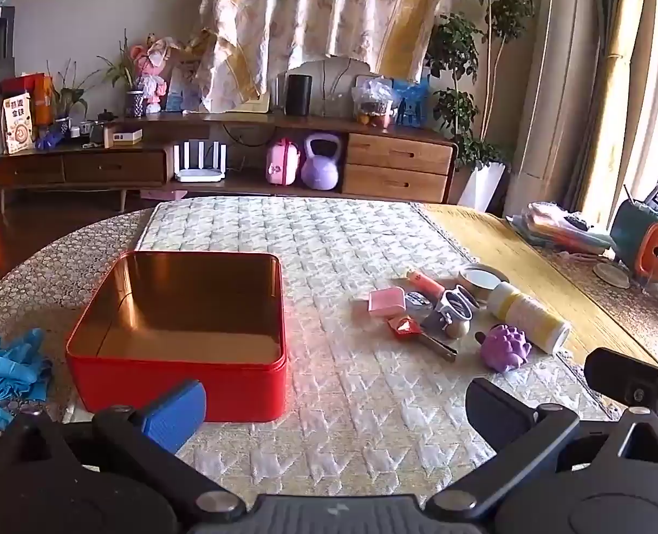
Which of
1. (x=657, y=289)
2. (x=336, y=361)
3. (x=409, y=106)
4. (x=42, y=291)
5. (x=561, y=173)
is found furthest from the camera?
(x=409, y=106)

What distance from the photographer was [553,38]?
1508mm

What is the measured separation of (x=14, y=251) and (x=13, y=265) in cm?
13.4

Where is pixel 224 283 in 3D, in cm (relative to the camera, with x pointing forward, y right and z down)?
(44.3, -11.7, 1.8)

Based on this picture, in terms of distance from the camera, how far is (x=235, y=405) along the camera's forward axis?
0.969 ft

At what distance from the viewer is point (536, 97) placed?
169.0 cm

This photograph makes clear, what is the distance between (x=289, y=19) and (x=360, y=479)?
6.295 ft

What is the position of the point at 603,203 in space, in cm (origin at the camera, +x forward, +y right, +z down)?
(159.5, 129.7, -32.0)

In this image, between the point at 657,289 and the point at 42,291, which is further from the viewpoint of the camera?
the point at 657,289

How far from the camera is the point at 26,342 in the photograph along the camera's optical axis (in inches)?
11.89

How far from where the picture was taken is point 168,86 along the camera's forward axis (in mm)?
1834

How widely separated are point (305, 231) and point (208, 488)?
603mm

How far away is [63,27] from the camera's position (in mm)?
1591

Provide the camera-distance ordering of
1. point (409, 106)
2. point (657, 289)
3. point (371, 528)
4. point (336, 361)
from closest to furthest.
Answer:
point (371, 528) → point (336, 361) → point (657, 289) → point (409, 106)

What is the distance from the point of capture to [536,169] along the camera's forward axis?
1.800 meters

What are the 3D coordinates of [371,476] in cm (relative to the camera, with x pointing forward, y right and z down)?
(27.0, 3.1, 15.5)

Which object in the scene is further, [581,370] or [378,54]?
[378,54]

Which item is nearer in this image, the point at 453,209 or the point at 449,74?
the point at 453,209

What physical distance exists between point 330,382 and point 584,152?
1.867 m

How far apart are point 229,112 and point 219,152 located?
20.8 centimetres

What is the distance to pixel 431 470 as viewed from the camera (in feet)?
0.910

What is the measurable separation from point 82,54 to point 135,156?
78.8cm

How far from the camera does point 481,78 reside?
5.771ft
